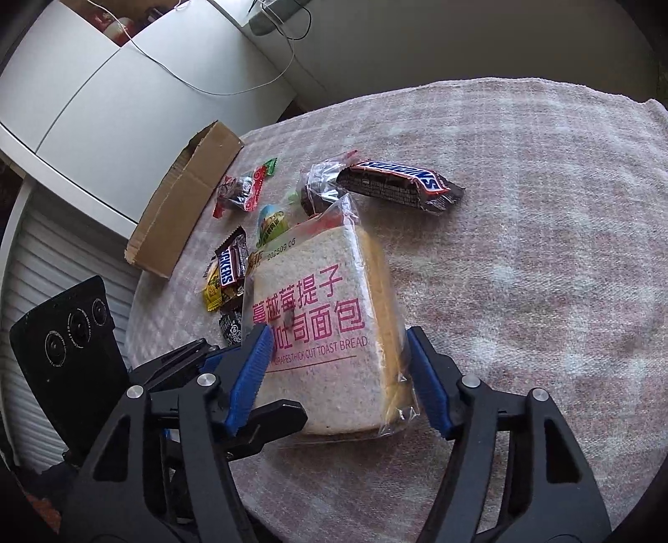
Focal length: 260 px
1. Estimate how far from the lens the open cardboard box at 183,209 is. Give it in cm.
31.4cm
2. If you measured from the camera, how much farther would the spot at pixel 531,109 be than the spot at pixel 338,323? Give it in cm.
2.6cm
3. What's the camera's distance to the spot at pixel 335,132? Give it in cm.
24.5cm
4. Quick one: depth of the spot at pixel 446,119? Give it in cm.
17.2cm
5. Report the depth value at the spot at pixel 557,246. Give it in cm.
9.6cm
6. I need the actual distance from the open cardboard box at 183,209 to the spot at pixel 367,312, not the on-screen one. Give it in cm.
32.8cm
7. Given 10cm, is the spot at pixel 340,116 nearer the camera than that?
nope
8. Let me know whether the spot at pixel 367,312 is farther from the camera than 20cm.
nope
